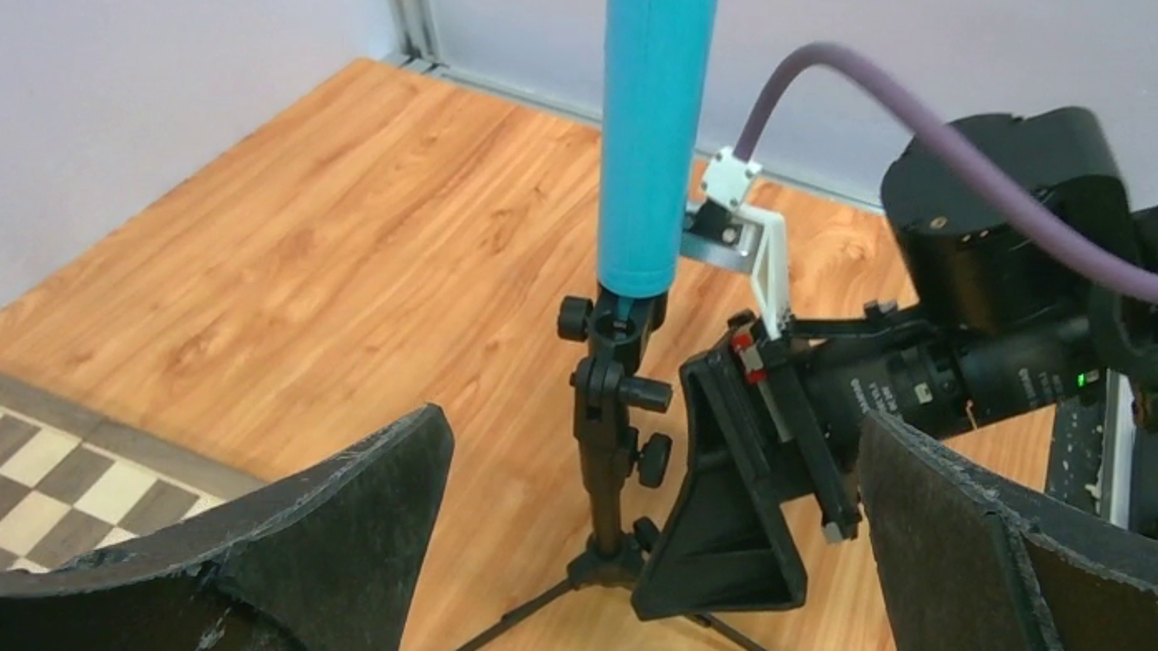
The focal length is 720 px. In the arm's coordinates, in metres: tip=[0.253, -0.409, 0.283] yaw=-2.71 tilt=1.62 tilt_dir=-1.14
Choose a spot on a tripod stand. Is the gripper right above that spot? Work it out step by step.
Tripod stand: pixel (612, 392)
Spot straight below the gripper: below the picture
Offset right in the picture ≈ -0.016 m
Offset up in the picture ≈ 0.069 m
Picture right, in the arm's axes = (cos(yaw), sin(yaw)) = (cos(-2.71), sin(-2.71)) = (-0.908, -0.418)
Picture up, in the arm's axes = (-sin(yaw), cos(yaw)) = (0.418, -0.908)
Move = offset right * picture right + offset up * picture up = -0.016 * (-0.908, -0.418) + 0.069 * (0.418, -0.908) = (0.043, -0.056) m
Goal = tip + move = (0.253, -0.409) + (0.043, -0.056) = (0.296, -0.465) m
Length of the move = sqrt(0.043^2 + (-0.056)^2) = 0.071 m
Lined up (within 0.02 m)? 0.071 >= 0.02, so no
